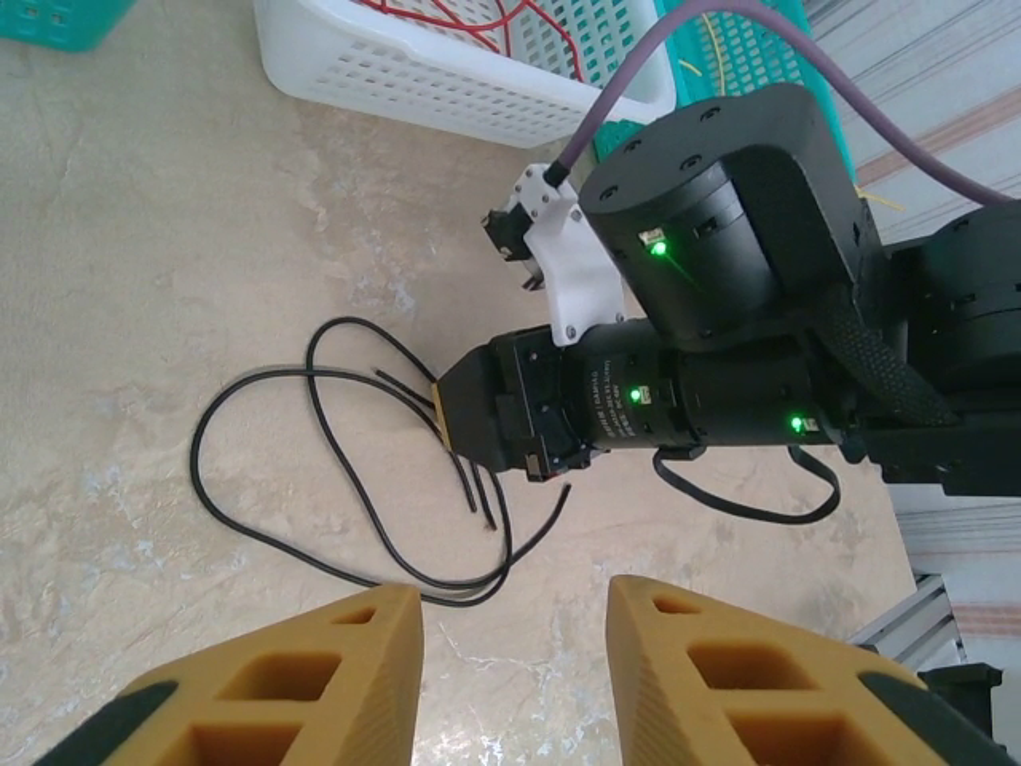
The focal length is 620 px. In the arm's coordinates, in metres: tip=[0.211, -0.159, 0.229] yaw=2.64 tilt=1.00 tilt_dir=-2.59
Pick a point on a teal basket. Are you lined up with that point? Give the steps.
Teal basket: at (40, 27)
Spot straight below the gripper: (186, 610)
Error right in the picture ≈ -0.103 m
Error up in the picture ≈ 0.227 m
Picture right, in the arm's axes = (cos(yaw), sin(yaw)) = (cos(2.64), sin(2.64)) = (-0.877, 0.481)
Picture up, in the arm's axes = (-sin(yaw), cos(yaw)) = (-0.481, -0.877)
Move = error right · picture right + error up · picture up = -0.103 · (-0.877, 0.481) + 0.227 · (-0.481, -0.877) = (-0.019, -0.249) m
Goal = tip + move = (0.211, -0.159) + (-0.019, -0.249) = (0.192, -0.408) m
Length of the move = √((-0.019)² + (-0.249)²) = 0.250 m
Lined up (within 0.02 m)? 0.250 ≥ 0.02, so no
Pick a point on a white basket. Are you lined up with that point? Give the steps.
White basket: at (331, 51)
Spot straight below the gripper: (186, 610)
Error right in the picture ≈ 0.002 m
Error up in the picture ≈ 0.244 m
Picture right, in the arm's axes = (cos(yaw), sin(yaw)) = (cos(2.64), sin(2.64)) = (-0.877, 0.481)
Picture up, in the arm's axes = (-sin(yaw), cos(yaw)) = (-0.481, -0.877)
Move = error right · picture right + error up · picture up = 0.002 · (-0.877, 0.481) + 0.244 · (-0.481, -0.877) = (-0.119, -0.213) m
Goal = tip + move = (0.211, -0.159) + (-0.119, -0.213) = (0.092, -0.372) m
Length of the move = √((-0.119)² + (-0.213)²) = 0.244 m
Lined up (within 0.02 m)? 0.244 ≥ 0.02, so no
